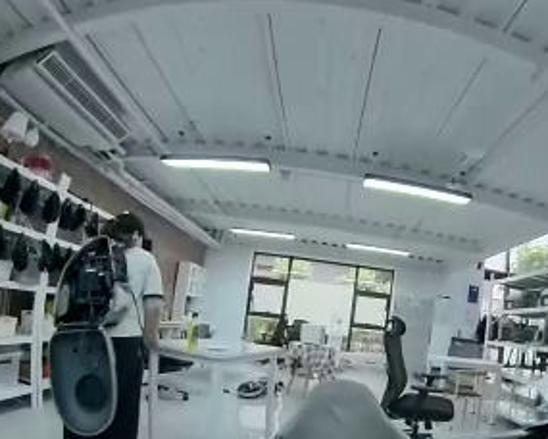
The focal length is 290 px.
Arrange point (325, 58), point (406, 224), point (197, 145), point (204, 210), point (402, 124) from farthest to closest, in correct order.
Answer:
point (204, 210)
point (406, 224)
point (197, 145)
point (402, 124)
point (325, 58)

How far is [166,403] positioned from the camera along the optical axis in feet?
9.332

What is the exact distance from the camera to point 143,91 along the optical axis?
3.119 metres

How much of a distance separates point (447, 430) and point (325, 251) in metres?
3.338

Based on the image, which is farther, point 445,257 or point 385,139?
point 445,257

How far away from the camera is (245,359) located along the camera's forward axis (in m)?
1.583

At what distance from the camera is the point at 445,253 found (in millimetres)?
4354

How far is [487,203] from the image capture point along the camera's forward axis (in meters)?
3.090

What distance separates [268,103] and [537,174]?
9.651 ft

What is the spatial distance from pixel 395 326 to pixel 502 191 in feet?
8.153

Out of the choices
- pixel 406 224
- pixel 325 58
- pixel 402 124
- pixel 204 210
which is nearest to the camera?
pixel 325 58

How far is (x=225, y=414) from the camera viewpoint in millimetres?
2687

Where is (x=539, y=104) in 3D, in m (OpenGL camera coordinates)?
(1.967, 1.124, -1.782)

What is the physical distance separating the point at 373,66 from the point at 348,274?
3.242 m

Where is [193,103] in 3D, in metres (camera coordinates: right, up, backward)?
(-0.848, 1.197, -3.213)

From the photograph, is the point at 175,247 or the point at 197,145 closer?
the point at 197,145

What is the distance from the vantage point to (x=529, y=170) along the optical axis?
2.493 meters

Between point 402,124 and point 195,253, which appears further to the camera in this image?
point 195,253

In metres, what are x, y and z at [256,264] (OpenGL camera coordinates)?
(-0.307, -0.749, -5.090)

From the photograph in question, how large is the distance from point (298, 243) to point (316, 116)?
96.72 inches

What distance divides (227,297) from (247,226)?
1268 mm

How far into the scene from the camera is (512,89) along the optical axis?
1.822m

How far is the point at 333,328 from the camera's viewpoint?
437.3 centimetres
